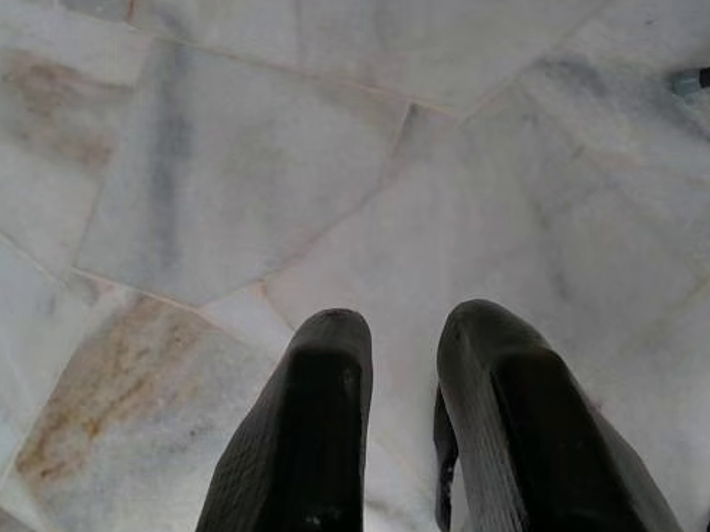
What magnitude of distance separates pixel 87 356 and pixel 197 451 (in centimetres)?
18.6

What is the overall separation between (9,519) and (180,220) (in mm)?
429

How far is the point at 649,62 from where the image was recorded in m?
0.695

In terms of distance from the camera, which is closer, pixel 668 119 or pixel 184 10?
pixel 668 119

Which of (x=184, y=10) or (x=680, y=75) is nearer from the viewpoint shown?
(x=680, y=75)

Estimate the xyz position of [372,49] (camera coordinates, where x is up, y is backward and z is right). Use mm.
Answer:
(267, -740, 22)

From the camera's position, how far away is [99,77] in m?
0.800

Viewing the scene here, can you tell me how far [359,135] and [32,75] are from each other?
473mm

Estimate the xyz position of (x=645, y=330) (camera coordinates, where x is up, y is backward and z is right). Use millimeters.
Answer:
(-73, -654, 328)

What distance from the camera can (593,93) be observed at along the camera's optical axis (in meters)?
0.698

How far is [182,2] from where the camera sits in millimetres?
794

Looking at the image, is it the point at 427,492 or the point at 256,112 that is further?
the point at 256,112

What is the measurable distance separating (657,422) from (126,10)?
0.843m

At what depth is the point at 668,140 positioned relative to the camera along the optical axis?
680 mm

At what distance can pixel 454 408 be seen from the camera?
89 mm

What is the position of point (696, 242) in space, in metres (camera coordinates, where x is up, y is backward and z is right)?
(0.027, -0.660, 0.387)

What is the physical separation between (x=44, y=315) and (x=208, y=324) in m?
0.223

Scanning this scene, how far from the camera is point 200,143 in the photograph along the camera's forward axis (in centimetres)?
75.3

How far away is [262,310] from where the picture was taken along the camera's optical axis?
711mm

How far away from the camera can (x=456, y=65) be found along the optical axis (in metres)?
0.722

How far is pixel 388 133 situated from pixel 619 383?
1.296 ft
